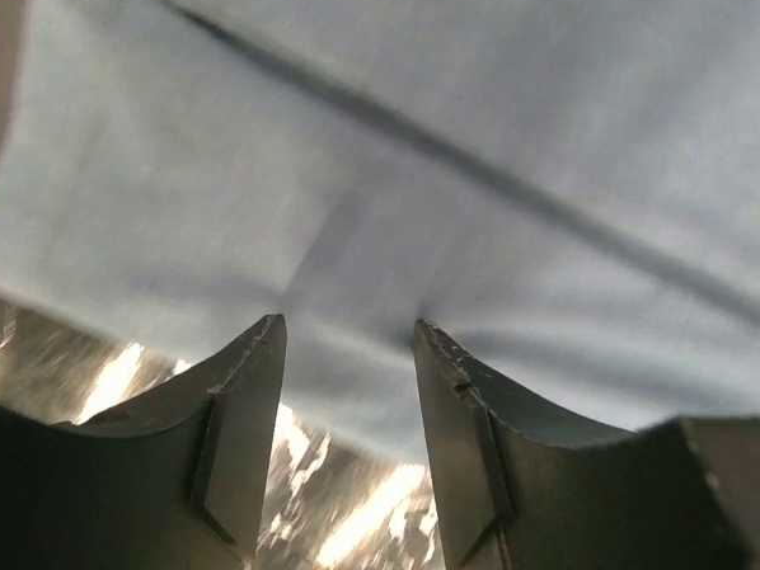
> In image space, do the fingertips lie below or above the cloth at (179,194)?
Below
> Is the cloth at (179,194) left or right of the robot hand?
Left
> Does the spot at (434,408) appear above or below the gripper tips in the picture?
Below
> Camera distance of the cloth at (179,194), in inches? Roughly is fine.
6 inches
